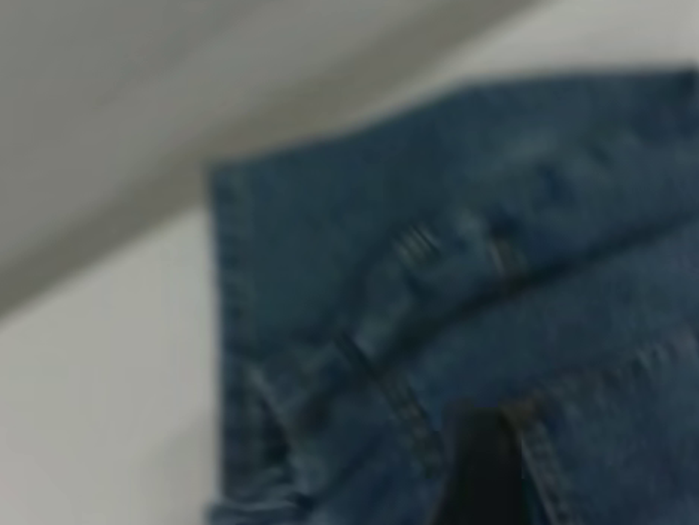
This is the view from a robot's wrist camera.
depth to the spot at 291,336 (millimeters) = 431
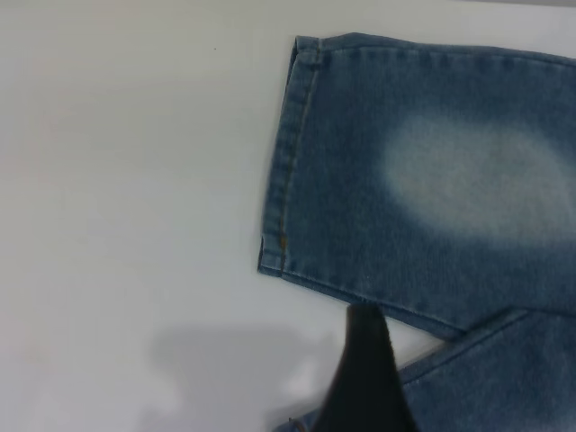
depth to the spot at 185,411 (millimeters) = 359
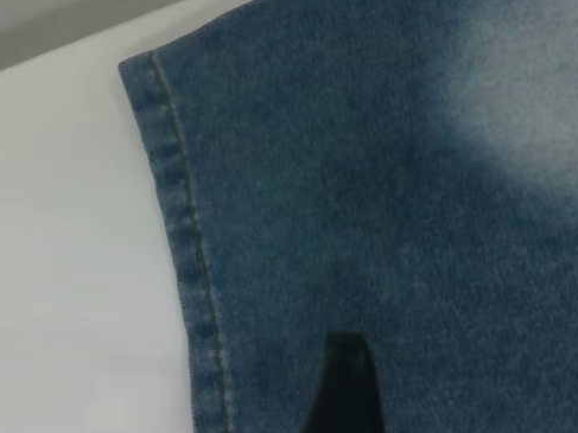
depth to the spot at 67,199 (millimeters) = 309
